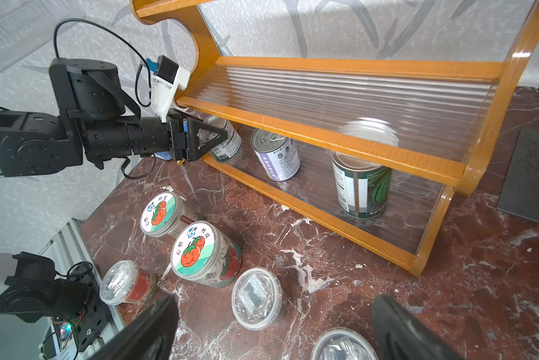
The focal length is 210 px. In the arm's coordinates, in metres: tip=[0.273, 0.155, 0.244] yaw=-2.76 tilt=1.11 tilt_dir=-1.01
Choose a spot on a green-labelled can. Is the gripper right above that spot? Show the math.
Green-labelled can: at (361, 188)
Going straight down, the gripper lands at: (335, 329)
Error right in the picture: about 0.066 m
Error up in the picture: about 0.131 m
Picture right, in the arm's axes = (cos(yaw), sin(yaw)) = (cos(-2.76), sin(-2.76)) = (-0.928, -0.372)
Picture up, in the arm's axes = (-sin(yaw), cos(yaw)) = (0.372, -0.928)
Move = error right * picture right + error up * picture up = 0.066 * (-0.928, -0.372) + 0.131 * (0.372, -0.928) = (-0.013, -0.146) m
Target = tip + move = (0.273, 0.155) + (-0.013, -0.146) = (0.260, 0.009) m
Distance to move = sqrt((-0.013)^2 + (-0.146)^2) = 0.147 m
Lined up (within 0.02 m)? 0.147 >= 0.02, so no
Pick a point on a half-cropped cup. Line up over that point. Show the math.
Half-cropped cup: at (342, 350)
Going straight down, the gripper lands at: (335, 329)
Error right in the picture: about 0.011 m
Error up in the picture: about -0.021 m
Picture right, in the arm's axes = (cos(yaw), sin(yaw)) = (cos(-2.76), sin(-2.76)) = (-0.928, -0.372)
Picture up, in the arm's axes = (-sin(yaw), cos(yaw)) = (0.372, -0.928)
Move = error right * picture right + error up * picture up = 0.011 * (-0.928, -0.372) + (-0.021) * (0.372, -0.928) = (-0.018, 0.015) m
Target = tip + move = (0.273, 0.155) + (-0.018, 0.015) = (0.255, 0.170) m
Distance to move = sqrt((-0.018)^2 + 0.015^2) = 0.023 m
Lined up to begin with (within 0.02 m)? 0.023 >= 0.02, so no
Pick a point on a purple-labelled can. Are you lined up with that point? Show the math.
Purple-labelled can: at (277, 157)
Going straight down, the gripper lands at: (335, 329)
Error right in the picture: about -0.052 m
Error up in the picture: about 0.232 m
Picture right, in the arm's axes = (cos(yaw), sin(yaw)) = (cos(-2.76), sin(-2.76)) = (-0.928, -0.372)
Picture up, in the arm's axes = (-sin(yaw), cos(yaw)) = (0.372, -0.928)
Move = error right * picture right + error up * picture up = -0.052 * (-0.928, -0.372) + 0.232 * (0.372, -0.928) = (0.135, -0.196) m
Target = tip + move = (0.273, 0.155) + (0.135, -0.196) = (0.408, -0.041) m
Distance to move = sqrt(0.135^2 + (-0.196)^2) = 0.238 m
Lined up (within 0.02 m)? 0.238 >= 0.02, so no
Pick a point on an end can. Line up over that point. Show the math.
End can: at (230, 146)
Going straight down, the gripper lands at: (335, 329)
Error right in the picture: about -0.153 m
Error up in the picture: about 0.289 m
Picture right, in the arm's axes = (cos(yaw), sin(yaw)) = (cos(-2.76), sin(-2.76)) = (-0.928, -0.372)
Picture up, in the arm's axes = (-sin(yaw), cos(yaw)) = (0.372, -0.928)
Move = error right * picture right + error up * picture up = -0.153 * (-0.928, -0.372) + 0.289 * (0.372, -0.928) = (0.249, -0.211) m
Target = tip + move = (0.273, 0.155) + (0.249, -0.211) = (0.522, -0.056) m
Distance to move = sqrt(0.249^2 + (-0.211)^2) = 0.326 m
Lined up to begin with (within 0.02 m)? 0.326 >= 0.02, so no
